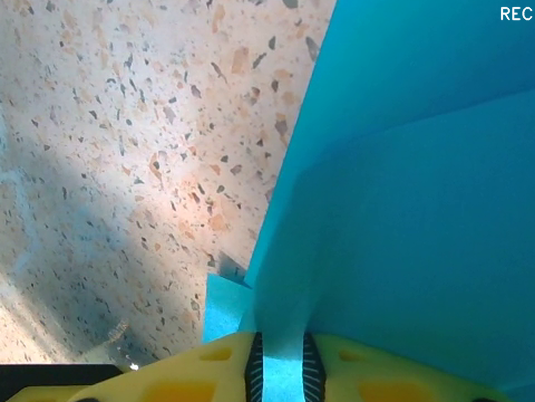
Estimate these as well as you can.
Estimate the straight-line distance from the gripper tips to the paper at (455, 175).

2.1 in

